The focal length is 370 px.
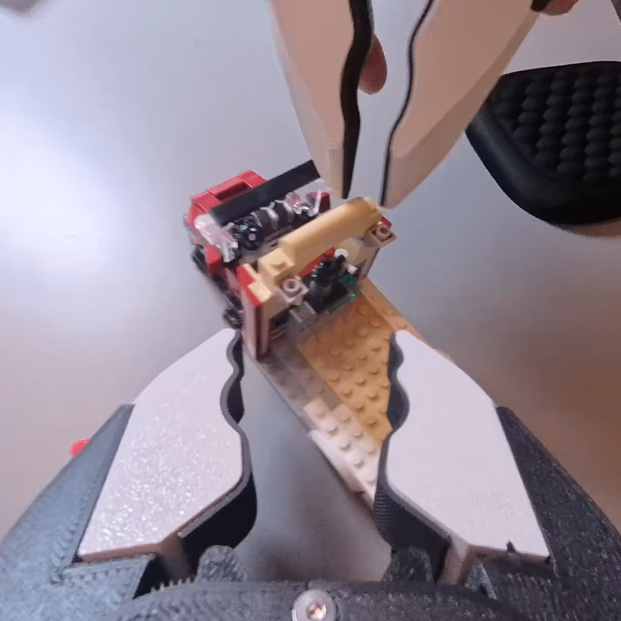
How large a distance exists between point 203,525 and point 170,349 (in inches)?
4.85

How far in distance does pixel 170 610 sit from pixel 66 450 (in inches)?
5.18

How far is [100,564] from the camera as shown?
5.5 cm

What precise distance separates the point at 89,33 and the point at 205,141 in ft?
0.386

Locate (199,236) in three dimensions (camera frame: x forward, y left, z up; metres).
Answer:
(0.164, 0.047, 0.029)

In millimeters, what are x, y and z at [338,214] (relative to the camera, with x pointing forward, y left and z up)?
(126, -9, 30)

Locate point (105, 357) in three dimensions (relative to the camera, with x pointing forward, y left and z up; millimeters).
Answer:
(168, 93, -23)

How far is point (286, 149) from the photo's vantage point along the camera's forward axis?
0.248 meters

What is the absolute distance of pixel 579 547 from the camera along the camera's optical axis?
0.056 m

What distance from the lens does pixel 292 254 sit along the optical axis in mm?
119

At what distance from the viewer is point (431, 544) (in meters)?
0.060

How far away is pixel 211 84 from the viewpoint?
0.266 metres

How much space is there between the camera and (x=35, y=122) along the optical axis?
9.06 inches

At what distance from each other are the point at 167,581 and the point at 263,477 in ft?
0.312

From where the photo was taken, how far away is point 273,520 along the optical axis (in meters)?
0.143

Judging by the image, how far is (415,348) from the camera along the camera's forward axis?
4.46 inches

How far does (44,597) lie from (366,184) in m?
0.238

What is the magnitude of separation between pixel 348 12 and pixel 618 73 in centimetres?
31.7
